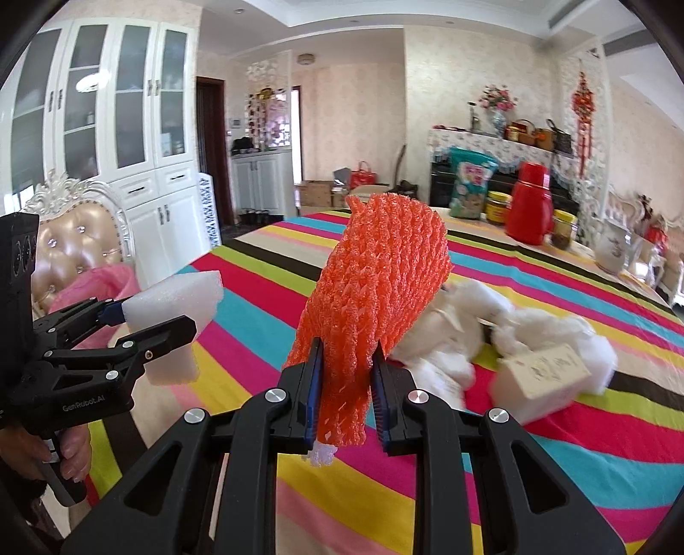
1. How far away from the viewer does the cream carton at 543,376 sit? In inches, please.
7 in.
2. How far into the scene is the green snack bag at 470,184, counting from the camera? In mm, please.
722 mm.
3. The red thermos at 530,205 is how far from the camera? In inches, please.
23 in.
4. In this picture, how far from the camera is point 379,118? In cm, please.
340 cm.
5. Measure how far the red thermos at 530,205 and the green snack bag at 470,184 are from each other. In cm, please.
21 cm.
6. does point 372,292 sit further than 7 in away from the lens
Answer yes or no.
No.
